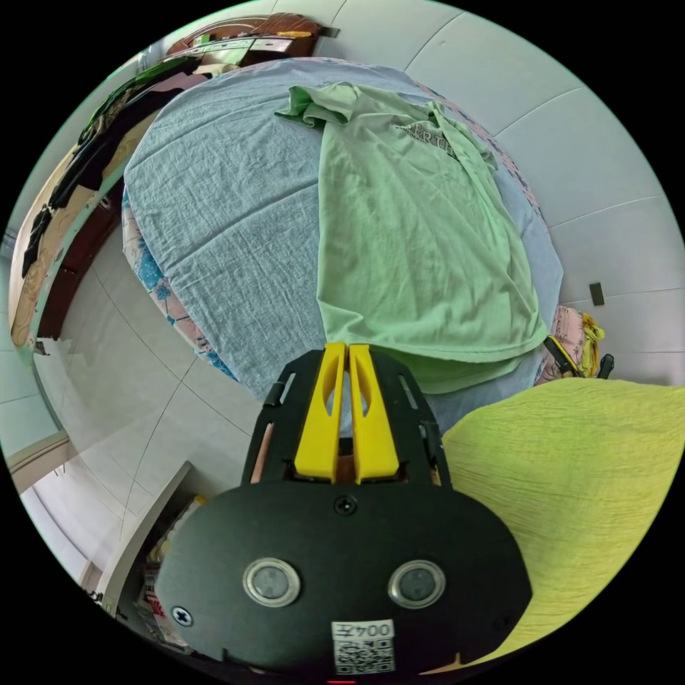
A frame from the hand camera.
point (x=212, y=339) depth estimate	29.4 centimetres.
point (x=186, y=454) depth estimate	140.4 centimetres.
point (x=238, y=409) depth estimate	153.6 centimetres.
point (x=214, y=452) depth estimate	148.8 centimetres.
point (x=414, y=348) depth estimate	38.9 centimetres.
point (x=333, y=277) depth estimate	35.1 centimetres.
